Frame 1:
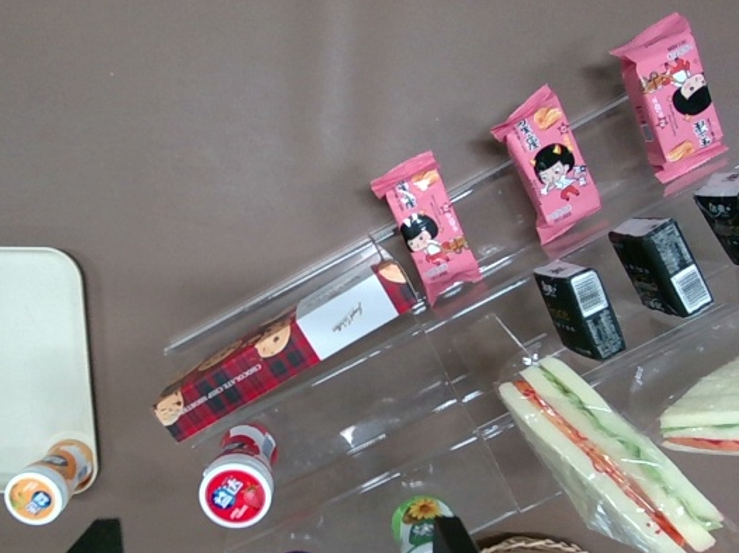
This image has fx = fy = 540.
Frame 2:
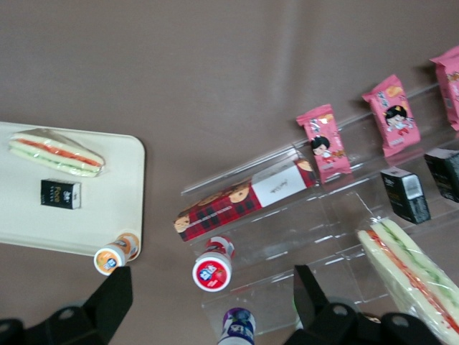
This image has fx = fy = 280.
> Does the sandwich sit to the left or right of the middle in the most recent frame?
Left.
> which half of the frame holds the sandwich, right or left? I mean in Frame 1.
Right.
